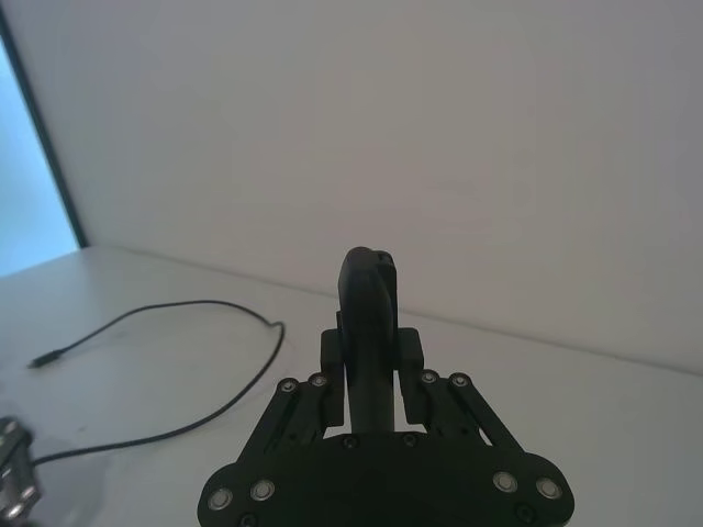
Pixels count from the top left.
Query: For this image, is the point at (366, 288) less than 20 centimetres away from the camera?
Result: Yes.
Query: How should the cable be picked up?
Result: Gently, without kinking or yanking it.
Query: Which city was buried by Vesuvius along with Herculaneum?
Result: Pompeii was buried by the eruption of Vesuvius in AD 79.
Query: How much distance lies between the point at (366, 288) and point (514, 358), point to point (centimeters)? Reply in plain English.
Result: ~37.4 centimetres
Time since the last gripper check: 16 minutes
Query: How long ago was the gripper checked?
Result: 16 minutes ago.
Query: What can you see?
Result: A black gripper, a thin dark cable, a pale tabletop, a plain wall and part of another metal-bolted device are in view.
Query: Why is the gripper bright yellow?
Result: It isn't yellow; the gripper is black.
